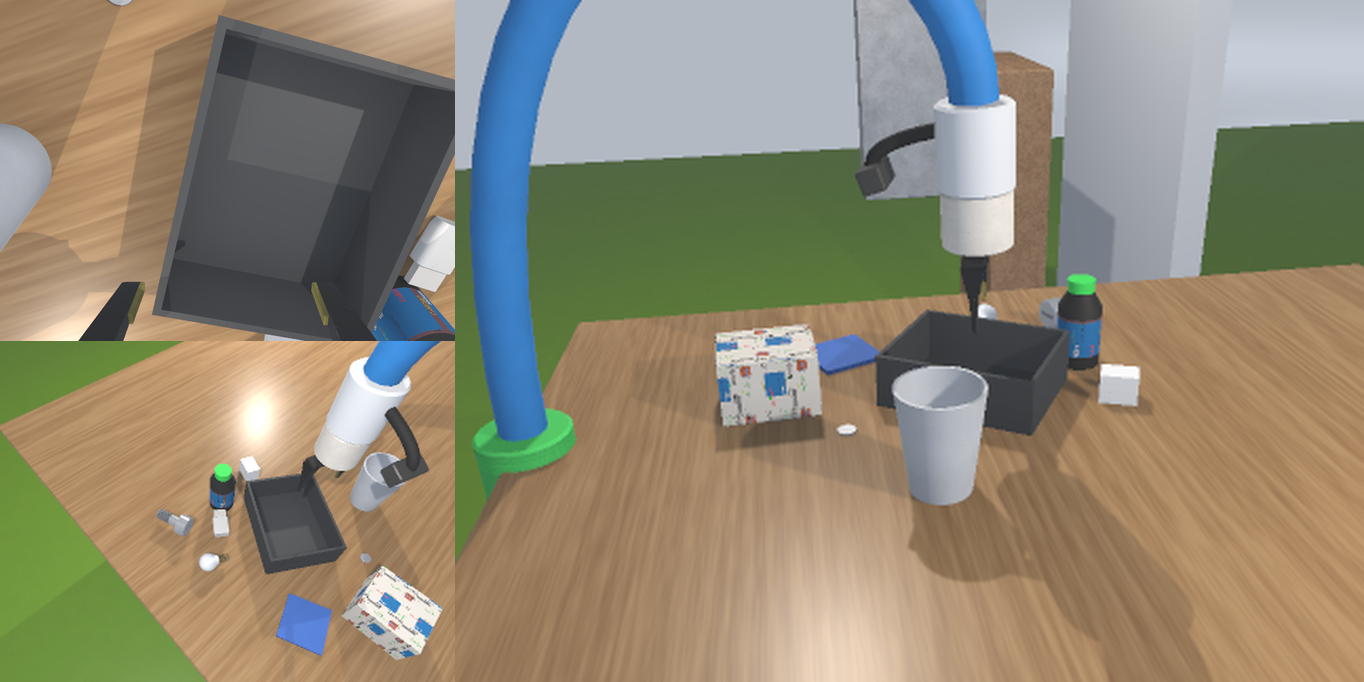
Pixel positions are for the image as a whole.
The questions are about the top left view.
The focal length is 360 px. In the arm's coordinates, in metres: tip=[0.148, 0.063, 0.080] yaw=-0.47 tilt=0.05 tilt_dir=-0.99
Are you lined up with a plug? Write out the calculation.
Plug: pixel (433, 255)
Where the gripper would land: (221, 190)
Error right in the picture ≈ 0.148 m
Error up in the picture ≈ -0.047 m
Picture right, in the arm's axes = (cos(yaw), sin(yaw)) = (cos(-0.47), sin(-0.47)) = (0.892, -0.453)
Picture up, in the arm's axes = (-sin(yaw), cos(yaw)) = (0.453, 0.892)
Move = error right × picture right + error up × picture up = 0.148 × (0.892, -0.453) + (-0.047) × (0.453, 0.892) = (0.111, -0.109) m
Target = tip + move = (0.148, 0.063) + (0.111, -0.109) = (0.259, -0.046) m
Distance to move = √(0.111² + (-0.109)²) = 0.156 m
Lined up (within 0.02 m)? 0.156 ≥ 0.02, so no
